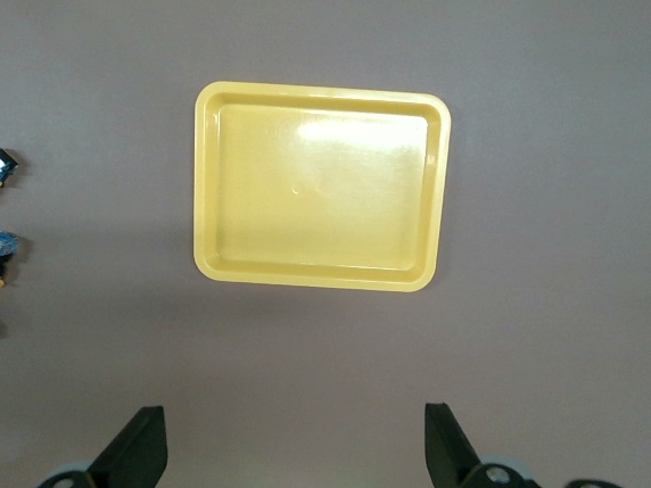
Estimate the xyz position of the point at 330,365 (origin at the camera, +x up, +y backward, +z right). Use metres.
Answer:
(-0.182, -0.653, 0.007)

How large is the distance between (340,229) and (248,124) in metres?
0.191

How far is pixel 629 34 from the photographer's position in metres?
0.570

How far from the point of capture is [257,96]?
574 mm

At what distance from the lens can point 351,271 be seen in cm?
62.5

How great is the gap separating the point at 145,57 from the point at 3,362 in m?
0.504

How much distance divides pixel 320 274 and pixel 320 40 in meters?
0.311

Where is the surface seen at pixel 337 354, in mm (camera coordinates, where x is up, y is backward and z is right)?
(-164, -650, 18)

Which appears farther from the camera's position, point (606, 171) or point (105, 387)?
point (105, 387)

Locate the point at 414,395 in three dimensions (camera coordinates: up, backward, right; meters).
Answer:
(-0.228, -0.658, 0.134)

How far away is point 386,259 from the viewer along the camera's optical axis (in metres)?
0.629

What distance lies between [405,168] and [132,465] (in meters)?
0.537

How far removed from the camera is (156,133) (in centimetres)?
60.3

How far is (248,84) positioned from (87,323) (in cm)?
42.2

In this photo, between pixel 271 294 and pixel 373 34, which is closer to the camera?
pixel 373 34

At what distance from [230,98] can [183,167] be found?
115 mm

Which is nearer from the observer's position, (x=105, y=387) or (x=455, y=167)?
(x=455, y=167)

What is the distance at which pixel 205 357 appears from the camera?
2.150 ft

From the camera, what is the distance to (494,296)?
631 millimetres

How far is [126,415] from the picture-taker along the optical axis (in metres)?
0.674

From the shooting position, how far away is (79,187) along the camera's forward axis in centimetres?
61.8
